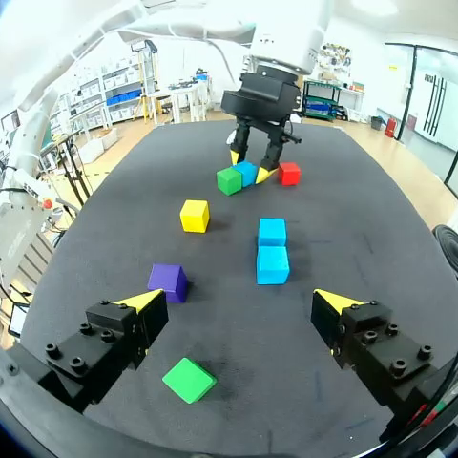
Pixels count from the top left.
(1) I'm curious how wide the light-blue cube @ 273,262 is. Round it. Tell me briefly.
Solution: It measures about 3 centimetres.
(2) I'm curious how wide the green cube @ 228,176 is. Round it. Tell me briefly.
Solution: Around 4 centimetres, I'd say.
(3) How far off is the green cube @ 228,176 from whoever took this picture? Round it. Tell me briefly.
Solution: I'd estimate 31 centimetres.
